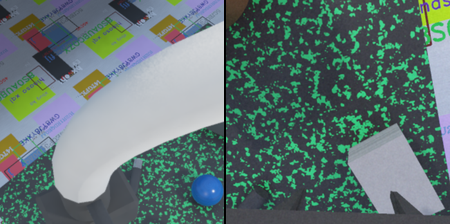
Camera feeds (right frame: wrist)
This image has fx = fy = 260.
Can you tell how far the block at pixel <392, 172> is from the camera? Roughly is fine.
~176 mm.
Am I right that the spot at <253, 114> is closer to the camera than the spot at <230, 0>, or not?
No.
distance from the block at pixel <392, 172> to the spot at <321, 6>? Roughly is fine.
~127 mm.
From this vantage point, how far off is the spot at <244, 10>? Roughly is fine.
~190 mm.
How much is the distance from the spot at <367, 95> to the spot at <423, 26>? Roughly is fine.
~63 mm.
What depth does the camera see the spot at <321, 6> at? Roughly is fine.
~186 mm.
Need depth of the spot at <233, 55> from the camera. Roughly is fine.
~197 mm.
